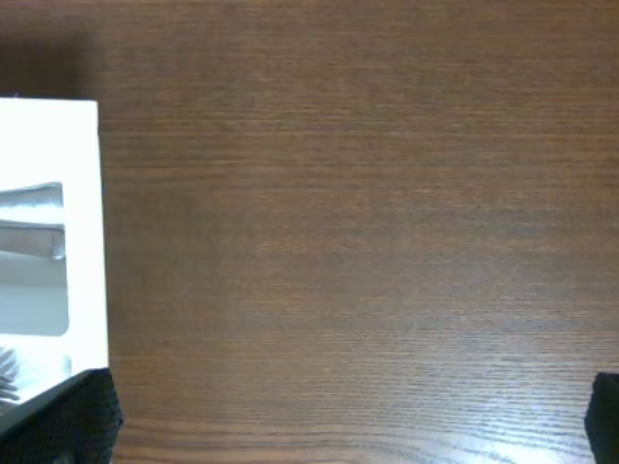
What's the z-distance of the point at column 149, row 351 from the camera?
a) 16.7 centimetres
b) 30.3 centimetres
b

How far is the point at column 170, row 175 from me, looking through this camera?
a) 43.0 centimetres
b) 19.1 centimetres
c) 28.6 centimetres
c

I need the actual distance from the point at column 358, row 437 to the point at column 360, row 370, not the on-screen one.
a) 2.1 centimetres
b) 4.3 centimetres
b

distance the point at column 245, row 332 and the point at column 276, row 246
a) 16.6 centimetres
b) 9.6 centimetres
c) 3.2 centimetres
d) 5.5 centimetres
d

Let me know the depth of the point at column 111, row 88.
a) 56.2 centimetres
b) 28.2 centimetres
b

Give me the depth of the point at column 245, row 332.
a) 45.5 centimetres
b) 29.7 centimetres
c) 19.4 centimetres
b

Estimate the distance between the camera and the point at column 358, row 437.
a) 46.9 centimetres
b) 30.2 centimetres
b

